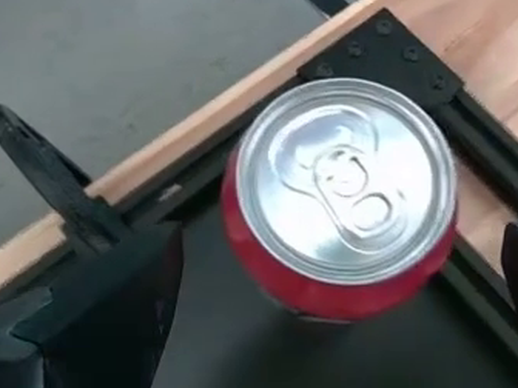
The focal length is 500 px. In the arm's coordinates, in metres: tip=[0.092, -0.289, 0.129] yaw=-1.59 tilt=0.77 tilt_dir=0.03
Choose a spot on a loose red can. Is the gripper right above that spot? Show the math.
Loose red can: at (338, 194)
Where the gripper would land: (341, 248)
Offset right in the image: about 0.000 m
Offset up in the image: about 0.013 m
Image right, in the arm's axes = (cos(yaw), sin(yaw)) = (cos(-1.59), sin(-1.59)) = (-0.019, -1.000)
Image up, in the arm's axes = (-sin(yaw), cos(yaw)) = (1.000, -0.019)
Move = offset right * image right + offset up * image up = 0.000 * (-0.019, -1.000) + 0.013 * (1.000, -0.019) = (0.013, 0.000) m
Goal = tip + move = (0.092, -0.289) + (0.013, 0.000) = (0.105, -0.289) m
Distance to move = sqrt(0.013^2 + 0.000^2) = 0.013 m
Lined up (within 0.02 m)? 0.013 < 0.02, so yes
